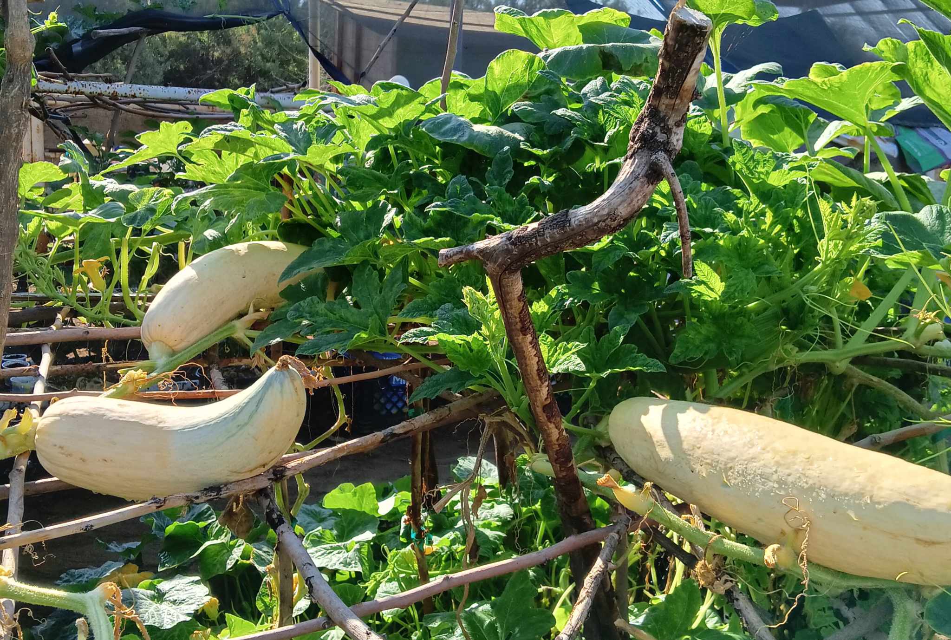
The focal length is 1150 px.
wondering how long the elongated white squash at column 172, row 438 is
0.30 m.
Need the farther of the white pvc pipe and the elongated white squash at column 172, row 438 from the camera.
The white pvc pipe.
How wide is the white pvc pipe, so I know how far to open the claw?
0.05 m.
Not the length, the width: how wide is the elongated white squash at column 172, row 438?
0.10 m.
From where this photo was taken, how far away is the squash stem at column 735, row 547?
1.15 m.
